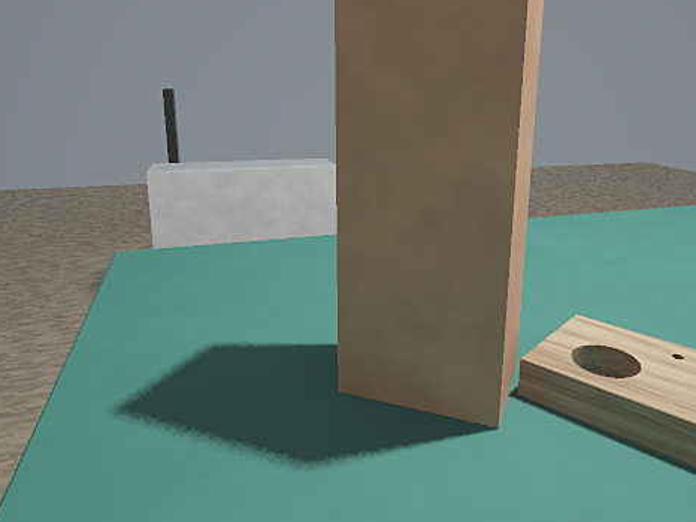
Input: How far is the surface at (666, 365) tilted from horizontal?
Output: Roughly 2°
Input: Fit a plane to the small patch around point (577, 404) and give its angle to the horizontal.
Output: Roughly 90°
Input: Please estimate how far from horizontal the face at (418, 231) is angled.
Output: Roughly 90°
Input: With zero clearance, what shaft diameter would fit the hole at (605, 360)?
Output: Roughly 39 millimeters
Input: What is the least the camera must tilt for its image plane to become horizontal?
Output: Roughly 71°
